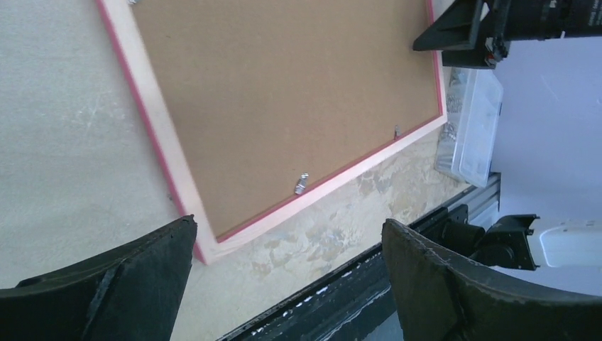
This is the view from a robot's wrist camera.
Euclidean distance, fingertips → the small metal clip seen at [302, 182], in cm?
16.5 cm.
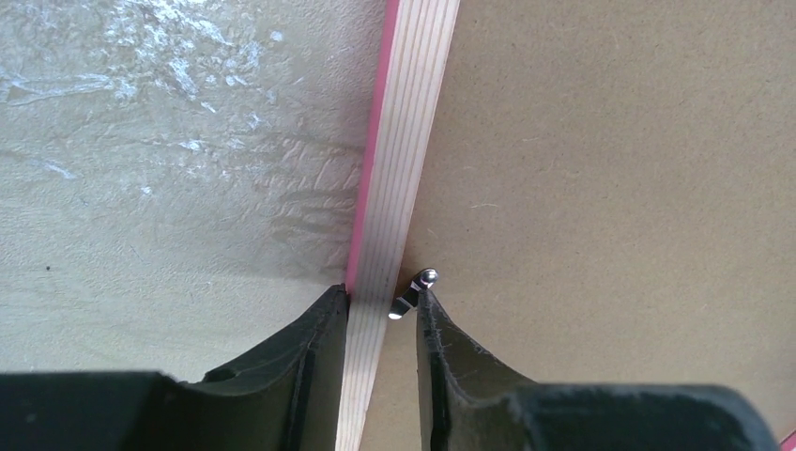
Euclidean distance, fingertips → the small metal clip seen at [405, 303], in cm?
0.9 cm.
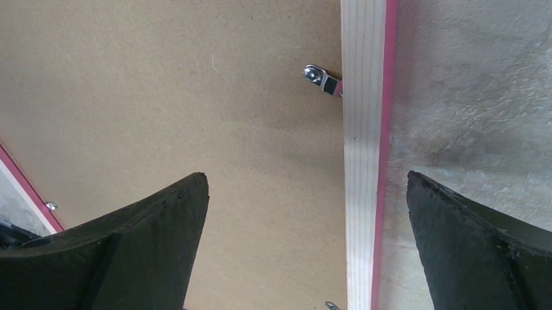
Euclidean distance, fingertips → the small metal clip seen at [315, 73], in cm?
4.5 cm.
